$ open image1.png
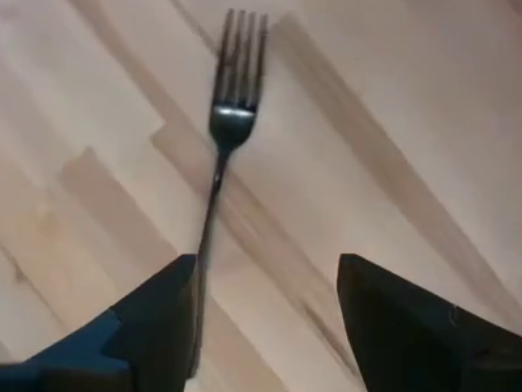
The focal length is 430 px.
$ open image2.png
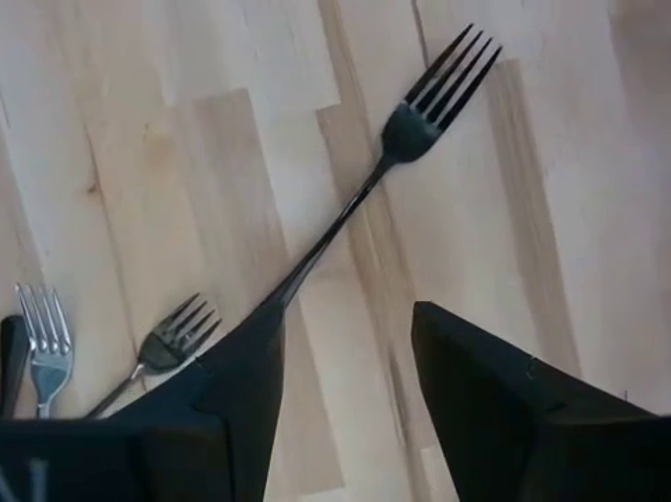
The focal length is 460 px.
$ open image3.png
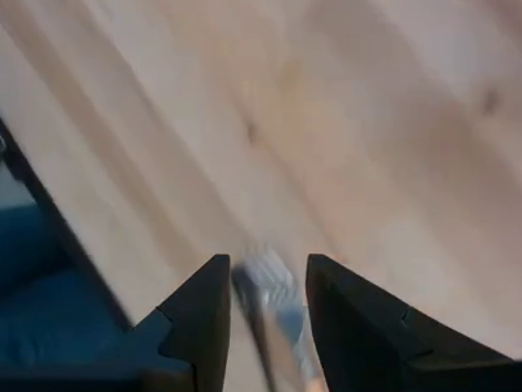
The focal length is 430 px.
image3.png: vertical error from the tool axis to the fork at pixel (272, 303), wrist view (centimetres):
10 down
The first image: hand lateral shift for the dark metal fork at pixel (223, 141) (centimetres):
2 to the left
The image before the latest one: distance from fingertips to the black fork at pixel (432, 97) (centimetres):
15
